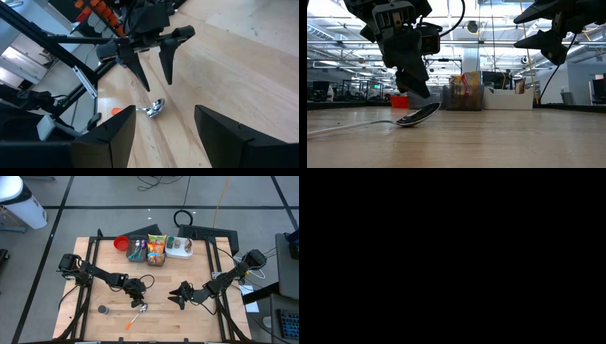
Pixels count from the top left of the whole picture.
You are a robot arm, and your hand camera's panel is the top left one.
Operator: Need the left-right offset of the spoon @ 153,108 wrt the fingertips.
Robot: left: 0.6 cm
Operator: Ignoring left-right and up-down, how far ahead of the fingers along the gripper's pointing direction is the spoon @ 153,108?
Robot: 18.1 cm
